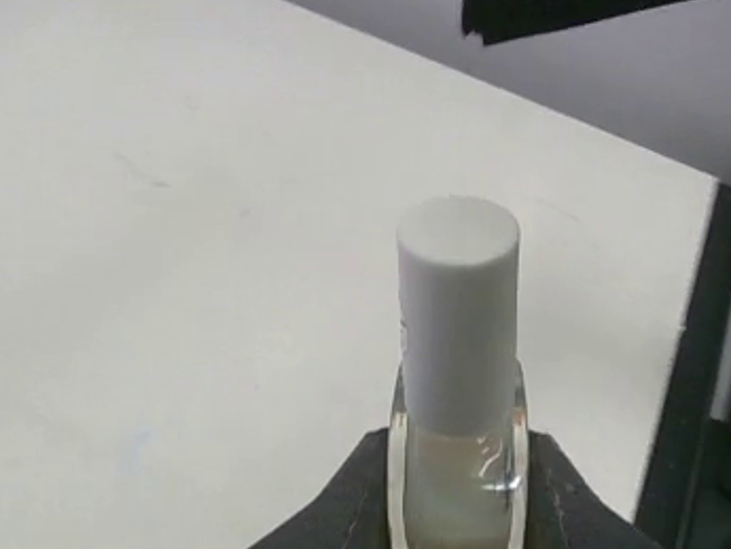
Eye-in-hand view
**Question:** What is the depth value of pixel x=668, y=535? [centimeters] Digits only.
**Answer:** 51.1

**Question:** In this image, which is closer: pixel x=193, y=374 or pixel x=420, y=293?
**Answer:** pixel x=420, y=293

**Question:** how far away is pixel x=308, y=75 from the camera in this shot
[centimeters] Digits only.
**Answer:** 78.8

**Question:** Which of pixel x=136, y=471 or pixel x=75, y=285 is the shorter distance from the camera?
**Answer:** pixel x=136, y=471

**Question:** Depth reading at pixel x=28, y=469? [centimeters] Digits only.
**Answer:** 49.6

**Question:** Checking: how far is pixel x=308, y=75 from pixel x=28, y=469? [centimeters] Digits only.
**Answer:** 43.7

